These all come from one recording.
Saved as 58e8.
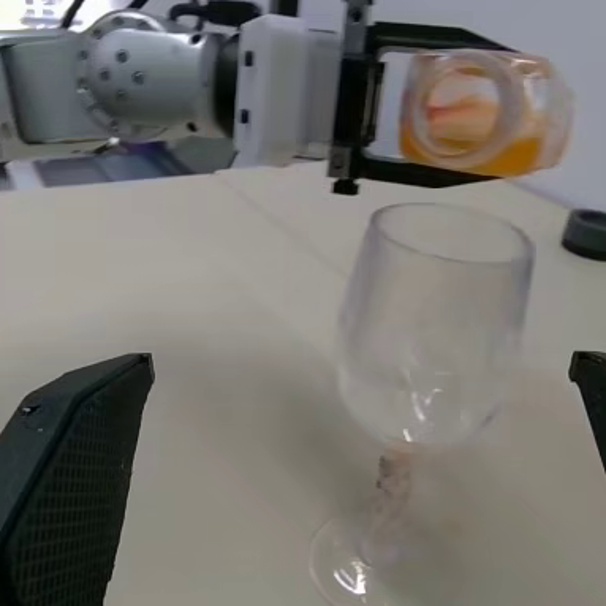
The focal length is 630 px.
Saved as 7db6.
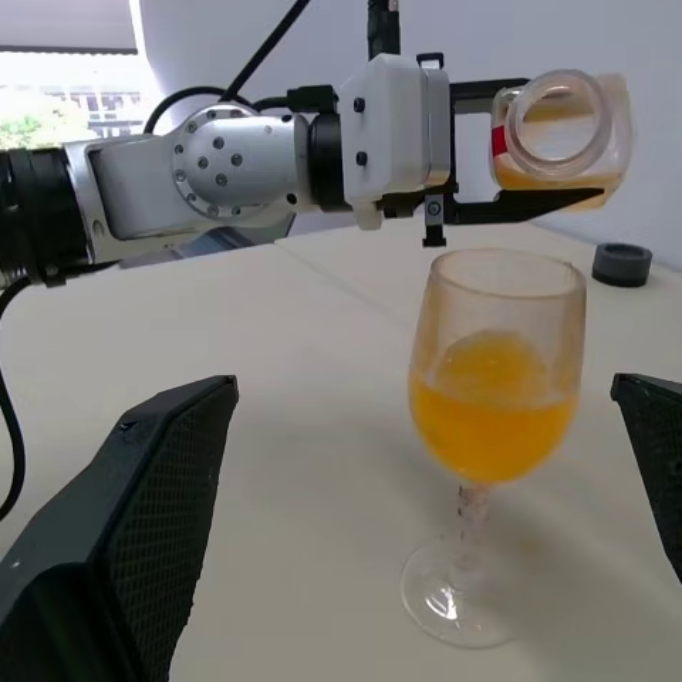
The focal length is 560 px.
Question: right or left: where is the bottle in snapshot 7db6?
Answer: right

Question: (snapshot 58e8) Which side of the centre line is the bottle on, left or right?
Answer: right

